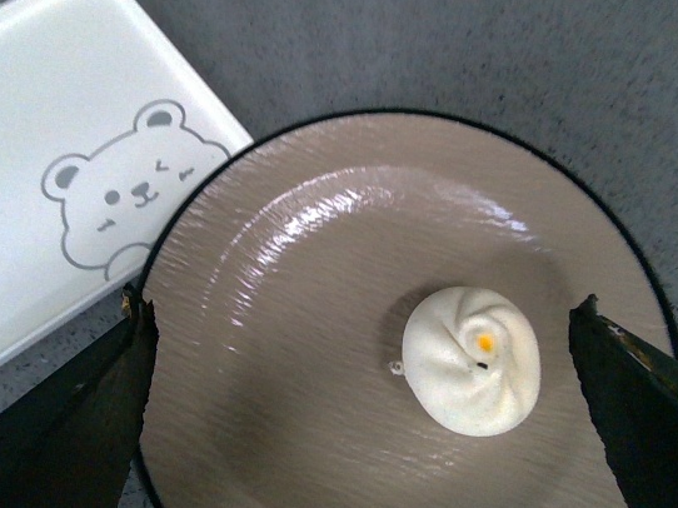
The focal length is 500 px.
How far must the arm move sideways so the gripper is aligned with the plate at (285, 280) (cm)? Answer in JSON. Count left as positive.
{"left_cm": 2}
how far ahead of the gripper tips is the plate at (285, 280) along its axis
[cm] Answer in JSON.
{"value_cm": 12}
